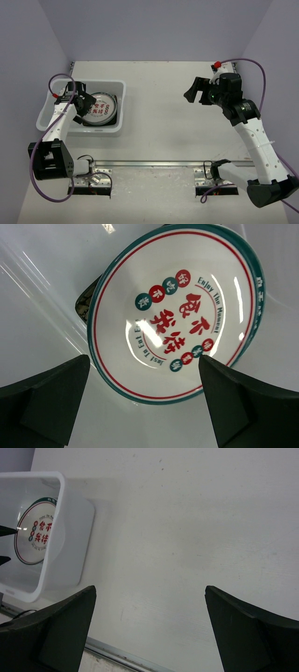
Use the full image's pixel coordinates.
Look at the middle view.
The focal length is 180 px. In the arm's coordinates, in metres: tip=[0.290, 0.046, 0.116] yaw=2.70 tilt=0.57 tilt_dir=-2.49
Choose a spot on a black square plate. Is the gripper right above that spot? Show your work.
Black square plate: at (83, 304)
Spot straight below the gripper: (131, 335)
Gap right in the image ≈ -0.047 m
Gap up in the image ≈ 0.032 m
Image right, in the arm's axes = (cos(yaw), sin(yaw)) = (cos(2.70), sin(2.70)) = (-0.904, 0.427)
Image up, in the arm's axes = (-sin(yaw), cos(yaw)) = (-0.427, -0.904)
Move = gap right * image right + gap up * image up = -0.047 * (-0.904, 0.427) + 0.032 * (-0.427, -0.904) = (0.029, -0.049) m
Target = tip + move = (0.290, 0.046) + (0.029, -0.049) = (0.319, -0.003) m
Length of the move = sqrt(0.029^2 + (-0.049)^2) = 0.057 m
Lined up (within 0.02 m)? 0.057 >= 0.02, so no
